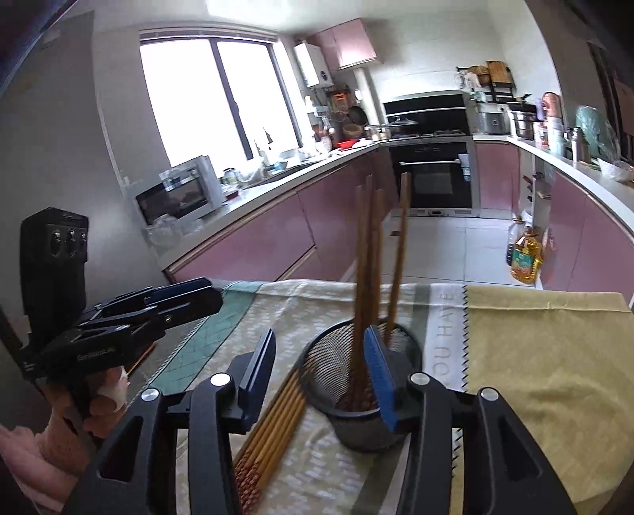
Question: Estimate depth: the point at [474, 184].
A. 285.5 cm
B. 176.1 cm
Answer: B

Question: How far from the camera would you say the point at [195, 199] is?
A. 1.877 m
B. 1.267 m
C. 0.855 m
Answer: C

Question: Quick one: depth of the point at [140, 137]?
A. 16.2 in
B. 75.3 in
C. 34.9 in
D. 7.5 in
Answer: C

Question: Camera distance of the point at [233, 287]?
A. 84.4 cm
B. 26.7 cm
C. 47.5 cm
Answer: C

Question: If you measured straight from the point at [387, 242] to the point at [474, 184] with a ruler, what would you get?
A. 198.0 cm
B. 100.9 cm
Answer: B

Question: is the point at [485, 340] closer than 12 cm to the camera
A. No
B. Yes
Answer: A

